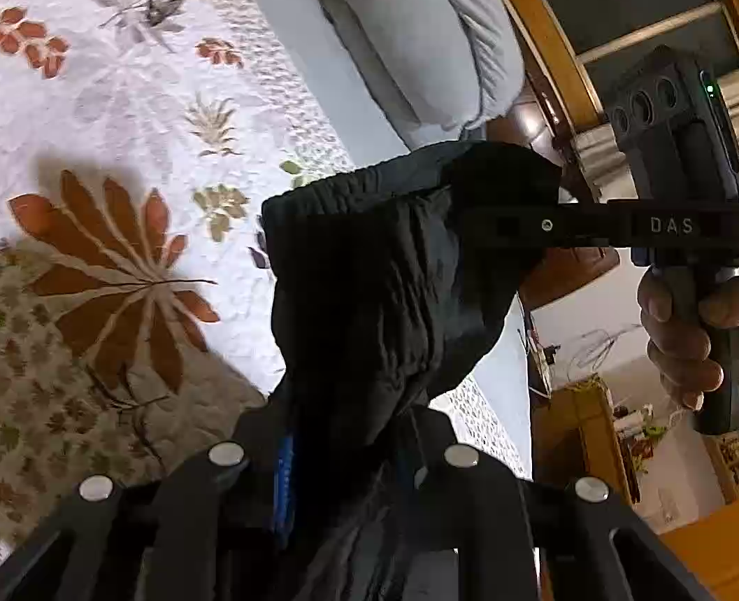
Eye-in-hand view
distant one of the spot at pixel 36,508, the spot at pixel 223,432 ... The spot at pixel 223,432.
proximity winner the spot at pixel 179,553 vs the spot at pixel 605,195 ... The spot at pixel 179,553.
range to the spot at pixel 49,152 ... 217 mm.
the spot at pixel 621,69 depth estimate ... 1721 mm.
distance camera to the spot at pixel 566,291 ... 2133 mm.
